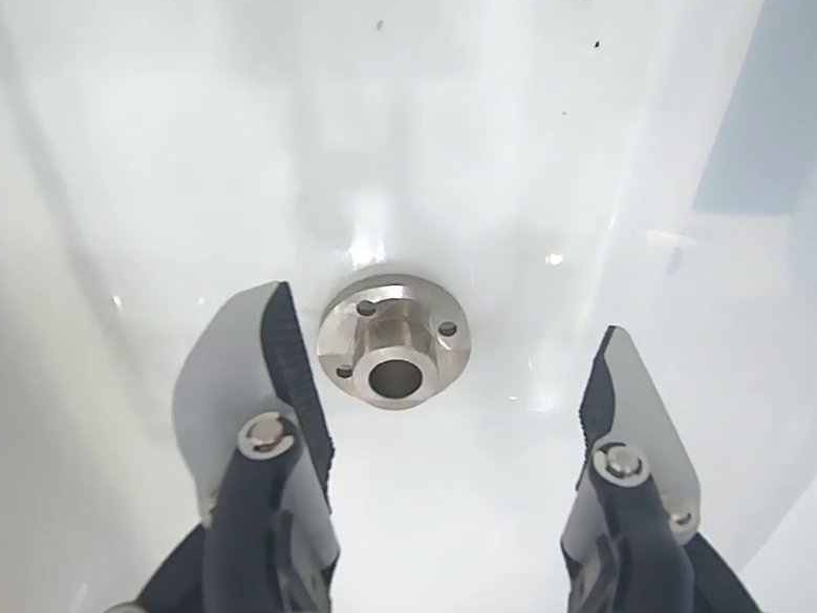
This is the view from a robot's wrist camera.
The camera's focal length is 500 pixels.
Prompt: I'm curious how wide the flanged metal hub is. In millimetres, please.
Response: about 53mm

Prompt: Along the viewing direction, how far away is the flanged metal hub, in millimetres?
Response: about 163mm

